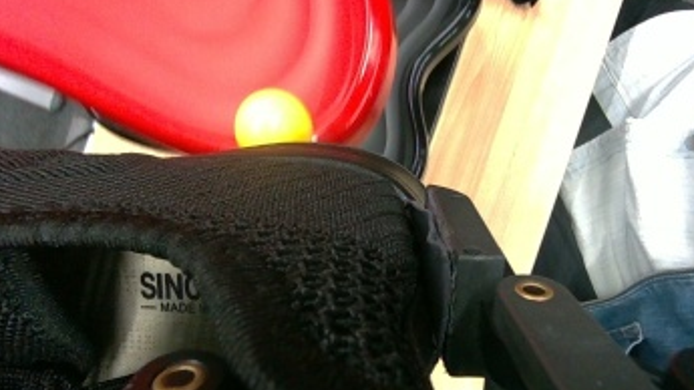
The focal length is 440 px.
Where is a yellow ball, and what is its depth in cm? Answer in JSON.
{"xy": [274, 115], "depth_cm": 16.5}
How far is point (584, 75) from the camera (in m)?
0.478
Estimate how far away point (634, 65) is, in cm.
52.5
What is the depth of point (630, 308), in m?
0.466
